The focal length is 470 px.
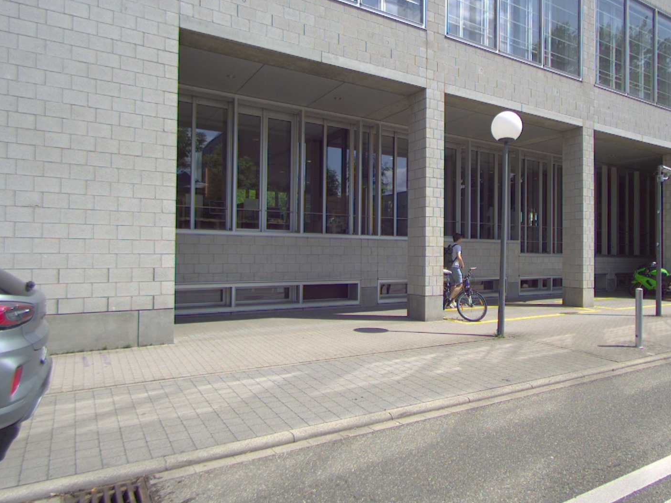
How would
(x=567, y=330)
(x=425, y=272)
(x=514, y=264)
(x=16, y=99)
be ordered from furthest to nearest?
(x=514, y=264), (x=425, y=272), (x=567, y=330), (x=16, y=99)

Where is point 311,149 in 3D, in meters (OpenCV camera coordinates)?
(-0.71, -3.07, 14.75)

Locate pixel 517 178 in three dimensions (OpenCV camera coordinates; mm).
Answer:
(5865, -2262, 14844)

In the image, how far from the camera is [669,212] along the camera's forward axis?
15108 mm

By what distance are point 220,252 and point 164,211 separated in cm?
308

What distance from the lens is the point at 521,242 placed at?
1555 cm

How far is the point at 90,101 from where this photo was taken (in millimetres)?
6934

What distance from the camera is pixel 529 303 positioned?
12324 mm

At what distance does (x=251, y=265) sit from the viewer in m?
10.8

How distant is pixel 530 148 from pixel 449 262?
19.8 feet

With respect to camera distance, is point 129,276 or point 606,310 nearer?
point 129,276

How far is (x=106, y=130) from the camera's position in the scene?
702 cm

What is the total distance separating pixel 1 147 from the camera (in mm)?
6460

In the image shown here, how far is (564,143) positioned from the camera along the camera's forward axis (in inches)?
500

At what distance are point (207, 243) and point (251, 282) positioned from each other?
4.23 feet

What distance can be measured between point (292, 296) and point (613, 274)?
514 inches

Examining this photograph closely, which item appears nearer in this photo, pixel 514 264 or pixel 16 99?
pixel 16 99

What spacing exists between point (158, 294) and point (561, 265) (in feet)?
34.4

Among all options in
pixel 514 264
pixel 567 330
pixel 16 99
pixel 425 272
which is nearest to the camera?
pixel 16 99

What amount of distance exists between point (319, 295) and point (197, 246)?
339cm

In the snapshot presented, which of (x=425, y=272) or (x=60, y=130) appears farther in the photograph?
(x=425, y=272)

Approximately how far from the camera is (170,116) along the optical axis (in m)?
7.45

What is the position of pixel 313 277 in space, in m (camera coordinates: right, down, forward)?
(-0.50, 0.59, 11.47)
